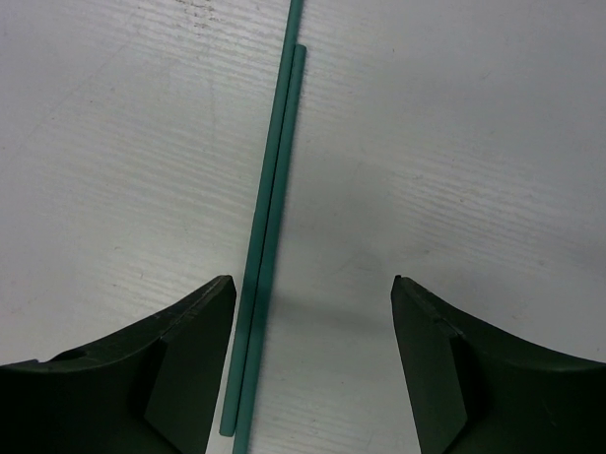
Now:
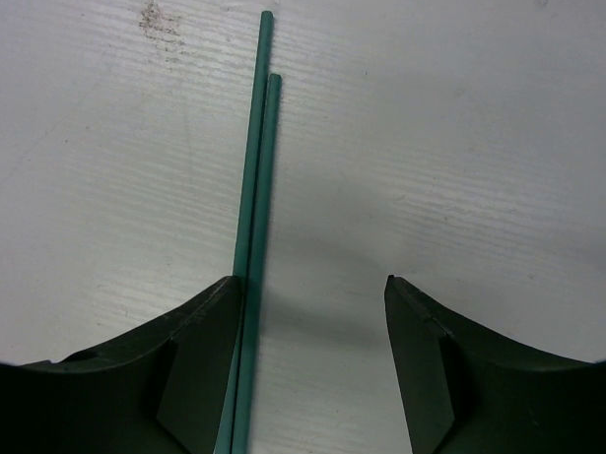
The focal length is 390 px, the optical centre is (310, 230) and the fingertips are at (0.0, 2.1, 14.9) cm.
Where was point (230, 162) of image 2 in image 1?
[252, 132]
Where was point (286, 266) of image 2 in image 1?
[301, 239]
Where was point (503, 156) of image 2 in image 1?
[522, 141]
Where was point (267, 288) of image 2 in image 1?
[281, 261]
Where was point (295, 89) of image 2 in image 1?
[321, 62]
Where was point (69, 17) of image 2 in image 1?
out of view
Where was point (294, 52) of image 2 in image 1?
[323, 25]
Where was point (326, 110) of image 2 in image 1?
[351, 85]
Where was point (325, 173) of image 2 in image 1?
[345, 148]
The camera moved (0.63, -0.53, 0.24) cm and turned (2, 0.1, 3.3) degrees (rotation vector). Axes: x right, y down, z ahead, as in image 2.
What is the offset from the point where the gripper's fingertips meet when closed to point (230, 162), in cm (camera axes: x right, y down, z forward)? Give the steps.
Match in image 1: (252, 132)
Lens distortion: small
With the camera's turn undone = (252, 132) rotated by (-2, -0.1, -3.3) degrees = (247, 150)
Shift in x = 247 − 230 = 17 px
Pixels from centre = 247 − 310 = -63 px
Depth = (focal length × move right − pixels from centre × move ahead) / shift = (390 × 0.63 − (-63) × 0.24) / 17 = (245.7 − (-15.12)) / 17 = 260.82 / 17 = 15.3 cm
Right of the camera = (x − centre x) × depth / focal length = (230 − 310) × 15.3 / 390 = -3.1 cm
Down from the camera = (y − centre y) × depth / focal length = (162 − 230) × 15.3 / 390 = -2.7 cm
Offset = (right, down, depth) − fingertips = (-3.1, -2.7, 15.3) − (0.0, 2.1, 14.9) = (-3.1, -4.8, 0.4) cm
Between the fingers? no
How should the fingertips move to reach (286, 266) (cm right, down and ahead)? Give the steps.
Match in image 1: (301, 239)
Lens distortion: small
With the camera's turn undone = (301, 239) rotated by (-2, -0.1, -3.3) degrees = (301, 253)
Shift in x = 301 − 286 = 15 px
Pixels from centre = 301 − 310 = -9 px
Depth = (focal length × move right − pixels from centre × move ahead) / shift = (390 × 0.63 − (-9) × 0.24) / 15 = (245.7 − (-2.16)) / 15 = 247.86 / 15 = 16.5 cm
Right of the camera = (x − centre x) × depth / focal length = (286 − 310) × 16.5 / 390 = -1.0 cm
Down from the camera = (y − centre y) × depth / focal length = (266 − 230) × 16.5 / 390 = 1.5 cm
Offset = (right, down, depth) − fingertips = (-1.0, 1.5, 16.5) − (0.0, 2.1, 14.9) = (-1.0, -0.6, 1.6) cm
Between the fingers? maybe
